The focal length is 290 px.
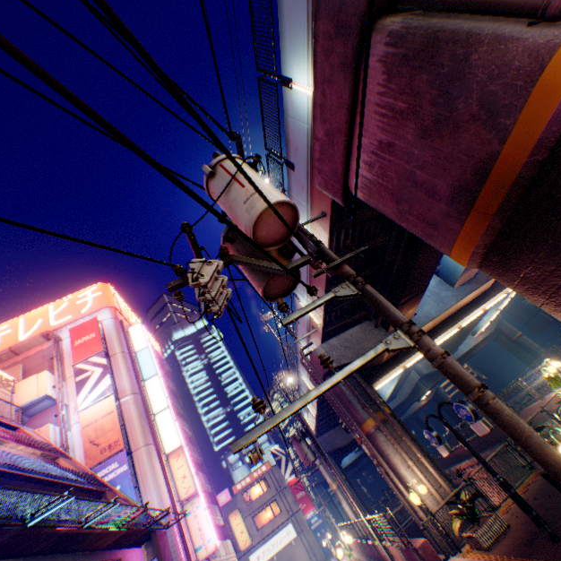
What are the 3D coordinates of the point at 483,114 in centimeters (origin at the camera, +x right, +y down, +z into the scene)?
(271, -222, 385)

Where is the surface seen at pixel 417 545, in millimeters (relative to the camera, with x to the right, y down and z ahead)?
(4800, 9300, 10160)

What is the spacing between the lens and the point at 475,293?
18.1m

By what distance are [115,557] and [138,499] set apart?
7.61 meters

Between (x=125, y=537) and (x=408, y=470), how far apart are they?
12.6 metres

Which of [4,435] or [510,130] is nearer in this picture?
[510,130]

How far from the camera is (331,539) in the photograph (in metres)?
37.0

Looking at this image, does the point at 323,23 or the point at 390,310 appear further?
the point at 323,23

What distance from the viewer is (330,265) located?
13.5 feet

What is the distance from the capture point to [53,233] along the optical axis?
2836mm

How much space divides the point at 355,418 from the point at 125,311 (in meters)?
29.6

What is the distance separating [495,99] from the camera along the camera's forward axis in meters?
3.67

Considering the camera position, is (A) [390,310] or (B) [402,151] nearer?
(A) [390,310]

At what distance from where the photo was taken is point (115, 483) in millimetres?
18853

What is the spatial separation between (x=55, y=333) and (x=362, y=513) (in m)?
27.6

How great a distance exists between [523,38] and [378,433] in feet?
46.3

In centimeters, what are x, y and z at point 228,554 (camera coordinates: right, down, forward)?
(-465, 2424, 2545)

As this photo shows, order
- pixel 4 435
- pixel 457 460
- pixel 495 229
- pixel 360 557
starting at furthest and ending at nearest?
pixel 457 460 > pixel 360 557 > pixel 4 435 > pixel 495 229

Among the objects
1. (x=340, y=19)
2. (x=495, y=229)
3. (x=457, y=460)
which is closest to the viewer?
(x=495, y=229)

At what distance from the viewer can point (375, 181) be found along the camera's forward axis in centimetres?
605

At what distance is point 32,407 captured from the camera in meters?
22.4

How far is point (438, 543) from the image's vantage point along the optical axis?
1032cm

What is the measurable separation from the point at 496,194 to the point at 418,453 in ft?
40.2
